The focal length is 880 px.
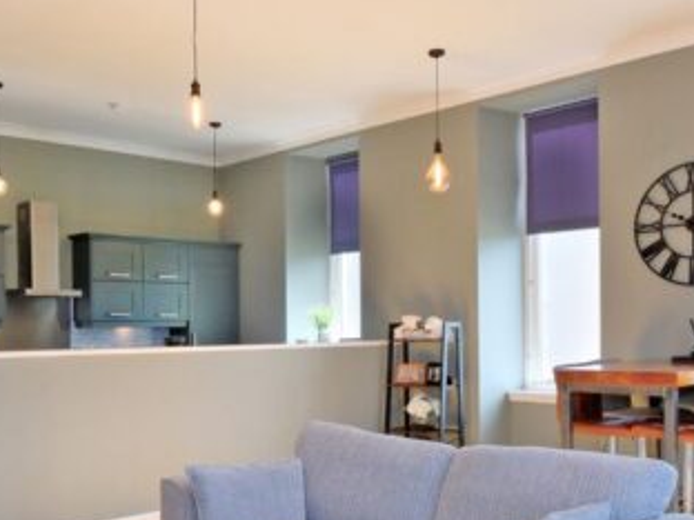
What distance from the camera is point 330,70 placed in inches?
232

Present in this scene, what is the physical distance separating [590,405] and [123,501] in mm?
2706

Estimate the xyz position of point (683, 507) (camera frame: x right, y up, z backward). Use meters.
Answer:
(1.81, -1.35, -4.71)

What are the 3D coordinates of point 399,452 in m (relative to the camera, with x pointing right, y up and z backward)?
(0.20, -0.76, -3.39)

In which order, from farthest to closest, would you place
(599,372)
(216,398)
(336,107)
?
(336,107) → (216,398) → (599,372)

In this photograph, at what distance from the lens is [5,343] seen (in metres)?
7.02

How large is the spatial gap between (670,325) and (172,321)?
14.1 feet

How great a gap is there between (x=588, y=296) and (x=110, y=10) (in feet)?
11.9

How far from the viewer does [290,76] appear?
236 inches

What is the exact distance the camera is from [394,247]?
6.86m

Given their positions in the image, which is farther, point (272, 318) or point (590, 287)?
point (272, 318)

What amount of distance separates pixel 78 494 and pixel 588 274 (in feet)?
12.0

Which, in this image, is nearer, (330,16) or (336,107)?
(330,16)

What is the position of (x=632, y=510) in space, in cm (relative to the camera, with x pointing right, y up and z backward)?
(89, -79, -273)

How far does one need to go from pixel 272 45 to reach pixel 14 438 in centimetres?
270

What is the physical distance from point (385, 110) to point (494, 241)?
1391 millimetres

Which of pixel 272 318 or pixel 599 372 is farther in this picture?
pixel 272 318

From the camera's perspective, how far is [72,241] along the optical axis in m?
7.47

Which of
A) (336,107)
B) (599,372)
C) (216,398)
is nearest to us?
(599,372)

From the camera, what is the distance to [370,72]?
5964mm

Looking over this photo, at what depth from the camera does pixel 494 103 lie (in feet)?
20.7

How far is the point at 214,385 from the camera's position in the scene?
18.1ft

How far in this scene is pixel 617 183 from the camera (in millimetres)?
5566
